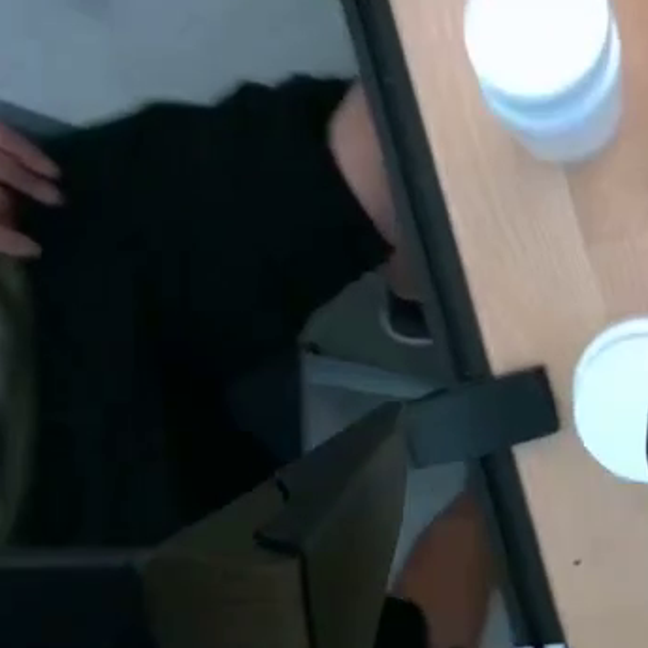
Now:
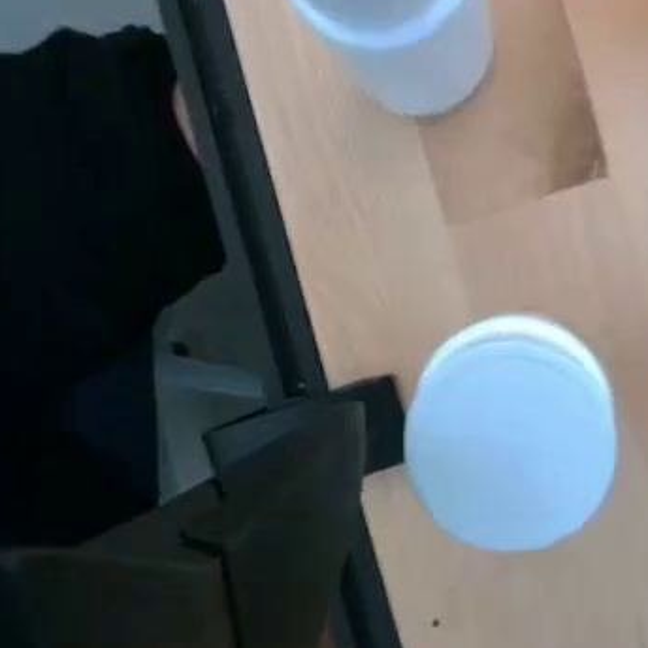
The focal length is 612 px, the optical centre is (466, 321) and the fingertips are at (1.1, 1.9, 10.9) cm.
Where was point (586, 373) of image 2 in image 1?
out of view
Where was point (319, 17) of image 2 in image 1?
[505, 111]
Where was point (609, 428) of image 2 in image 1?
out of view
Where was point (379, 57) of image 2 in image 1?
[543, 133]
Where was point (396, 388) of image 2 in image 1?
[547, 375]
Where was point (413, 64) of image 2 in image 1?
[567, 136]
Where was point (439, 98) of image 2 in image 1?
[582, 151]
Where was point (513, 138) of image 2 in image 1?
[639, 176]
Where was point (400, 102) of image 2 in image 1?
[551, 155]
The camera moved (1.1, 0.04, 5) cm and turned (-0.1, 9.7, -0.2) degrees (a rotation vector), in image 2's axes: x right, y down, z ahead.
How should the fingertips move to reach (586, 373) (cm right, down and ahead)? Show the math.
In image 1: out of view, so can't triangulate
Estimated depth ≈ 9.9 cm
Right of the camera = (x − centre x) × depth / focal length = (586 − 466) × 9.9 / 612 = 1.9 cm
Down from the camera = (y − centre y) × depth / focal length = (373 − 321) × 9.9 / 612 = 0.8 cm
From the fingertips = (right, down, depth) − fingertips = (1.9, 0.8, 9.9) − (1.1, 1.9, 10.9) = (0.8, -1.1, -1.0) cm
Would closing now pinch that exact spot? maybe
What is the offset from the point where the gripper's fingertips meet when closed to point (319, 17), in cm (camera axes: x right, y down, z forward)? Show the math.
In image 1: (505, 111)
Lens distortion: small
Without the rotation = (505, 111) rotated by (0.1, -9.7, 0.2) degrees = (402, 109)
Parallax in y = 109 − 17 = 92 px
Pixels from centre = 109 − 321 = -212 px
Depth = (focal length × move down − pixels from centre × move ahead) / parallax = (612 × 0.04 − (-212) × 5) / 92 = (24.48 − (-1060)) / 92 = 1084.48 / 92 = 11.8 cm
Right of the camera = (x − centre x) × depth / focal length = (319 − 466) × 11.8 / 612 = -2.8 cm
Down from the camera = (y − centre y) × depth / focal length = (17 − 321) × 11.8 / 612 = -5.9 cm
From the fingertips = (right, down, depth) − fingertips = (-2.8, -5.9, 11.8) − (1.1, 1.9, 10.9) = (-3.9, -7.8, 0.9) cm
Would closing now pinch that exact spot? no
